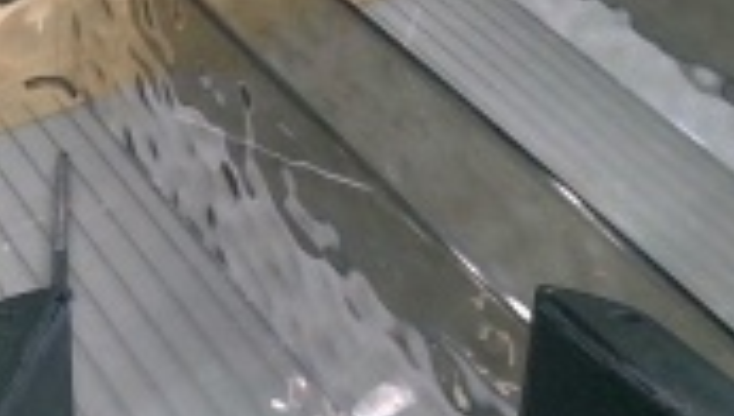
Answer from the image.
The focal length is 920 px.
Am I right that the thin metal chopstick located at 61,239 is closer to the camera than point 447,44, or not? Yes or no? Yes.
Estimate the camera's range to point 103,137. Report lengths in inches. Roughly is fine. Estimated at 11 in.
I want to know how far point 171,210 is from the camera. Report lengths in inches. Roughly is fine. Depth: 11 in.
does point 260,31 sit closer to the lens than point 345,324 does
Yes or no? No.
Find the depth of point 286,388. Report lengths in inches. Roughly is fine. I'd say 10 in.
How far does point 345,324 sit from point 171,210, in inches? Roughly is fine. They're about 3 in apart.
